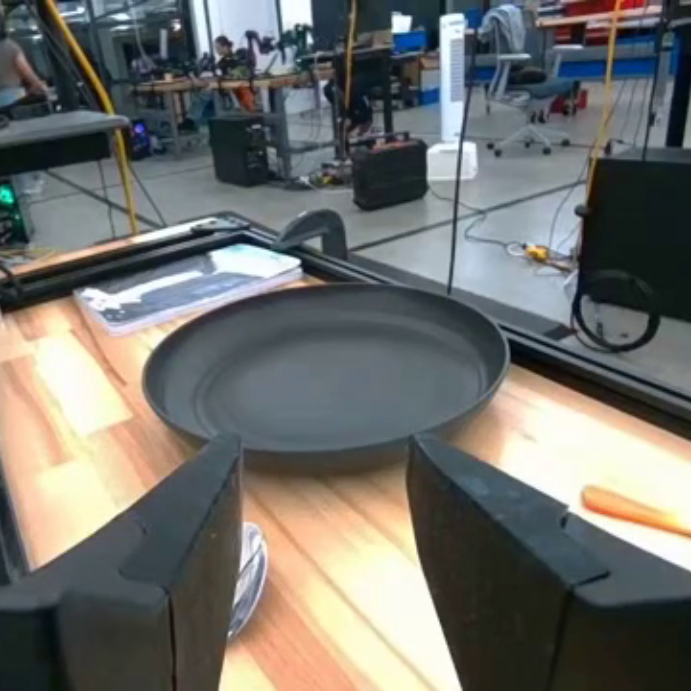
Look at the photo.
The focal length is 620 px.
* **gripper tip distance to the plate located at (325, 384):** 14 in
